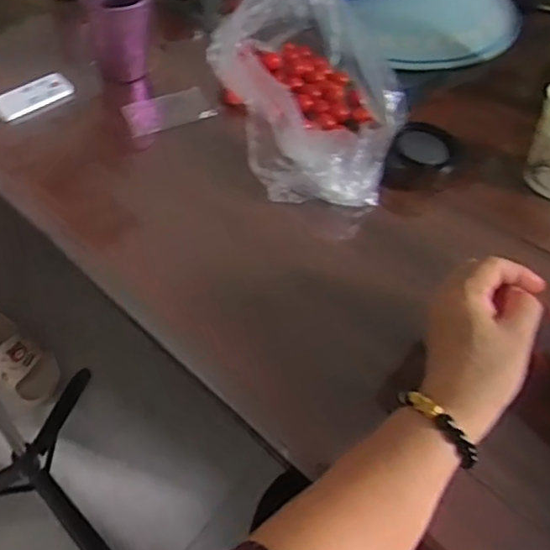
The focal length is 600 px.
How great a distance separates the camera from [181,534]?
1.099m

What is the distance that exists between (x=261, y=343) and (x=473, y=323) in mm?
176

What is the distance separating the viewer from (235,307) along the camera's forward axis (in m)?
0.540

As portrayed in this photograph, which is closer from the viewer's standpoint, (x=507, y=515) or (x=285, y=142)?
(x=507, y=515)

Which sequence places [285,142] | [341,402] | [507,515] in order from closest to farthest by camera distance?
[507,515], [341,402], [285,142]

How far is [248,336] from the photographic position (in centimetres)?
53.0

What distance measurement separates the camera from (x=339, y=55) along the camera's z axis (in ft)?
2.199

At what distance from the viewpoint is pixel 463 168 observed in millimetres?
628

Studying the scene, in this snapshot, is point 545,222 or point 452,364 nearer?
point 452,364

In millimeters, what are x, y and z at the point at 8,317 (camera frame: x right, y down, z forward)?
(-608, 99, 1319)

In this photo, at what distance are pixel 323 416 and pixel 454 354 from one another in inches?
4.83

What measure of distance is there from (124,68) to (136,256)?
23.1 centimetres

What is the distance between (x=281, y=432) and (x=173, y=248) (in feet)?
0.616

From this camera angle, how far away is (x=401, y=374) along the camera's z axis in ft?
1.672

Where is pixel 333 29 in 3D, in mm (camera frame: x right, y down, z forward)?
(65, -269, 637)

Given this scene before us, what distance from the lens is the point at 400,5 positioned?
2.519 feet

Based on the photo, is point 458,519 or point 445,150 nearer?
point 458,519

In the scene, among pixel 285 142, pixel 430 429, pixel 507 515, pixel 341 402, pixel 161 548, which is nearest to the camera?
pixel 430 429

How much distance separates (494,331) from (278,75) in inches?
15.10

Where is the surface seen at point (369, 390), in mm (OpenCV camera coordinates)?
(70, 87, 504)

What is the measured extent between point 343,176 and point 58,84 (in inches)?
13.57

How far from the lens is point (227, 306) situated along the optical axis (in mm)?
541

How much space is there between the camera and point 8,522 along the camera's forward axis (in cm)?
101.5
